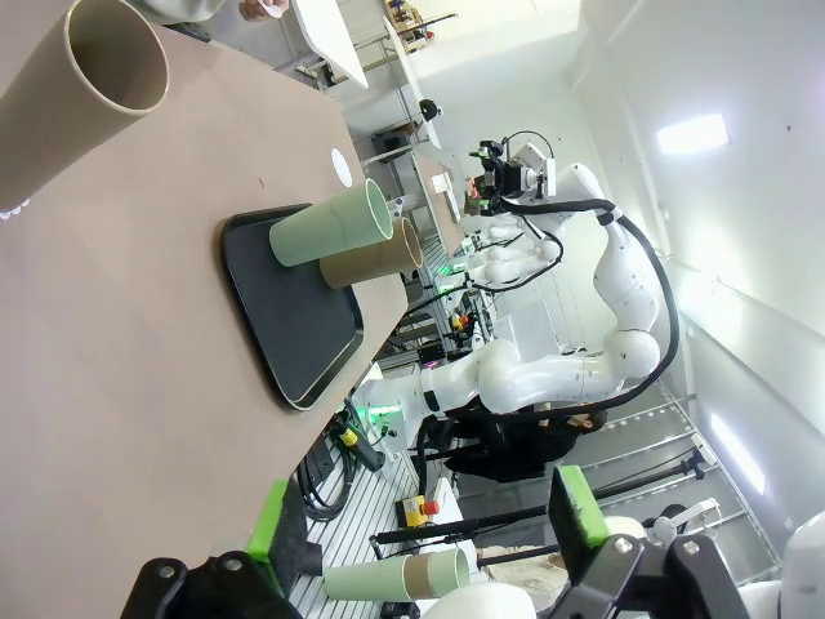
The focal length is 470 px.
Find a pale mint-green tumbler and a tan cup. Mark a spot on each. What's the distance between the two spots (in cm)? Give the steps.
Pale mint-green tumbler: at (351, 219), depth ≈ 58.2 cm
Tan cup: at (400, 254), depth ≈ 71.6 cm
Offset across the image ≈ 6.6 cm
Depth offset = 71.6 - 58.2 = 13.4 cm
Straight-line distance = sqrt(offset across the image^2 + depth offset^2) = sqrt(6.6^2 + 13.4^2) = 14.9 cm
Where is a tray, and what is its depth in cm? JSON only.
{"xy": [304, 325], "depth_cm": 66.4}
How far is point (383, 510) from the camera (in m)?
1.053
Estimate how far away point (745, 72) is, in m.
1.662
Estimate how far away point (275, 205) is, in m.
0.677
